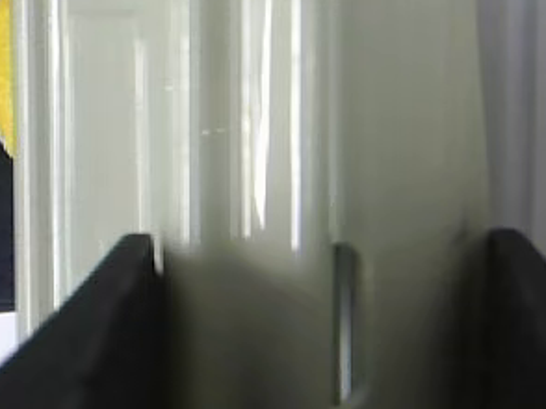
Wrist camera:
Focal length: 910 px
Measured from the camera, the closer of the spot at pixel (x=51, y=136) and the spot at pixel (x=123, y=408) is the spot at pixel (x=123, y=408).
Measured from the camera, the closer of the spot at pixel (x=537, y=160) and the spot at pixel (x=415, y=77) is the spot at pixel (x=415, y=77).
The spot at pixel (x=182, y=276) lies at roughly 0.11 m from the camera.
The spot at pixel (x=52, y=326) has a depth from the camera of 0.10 m.
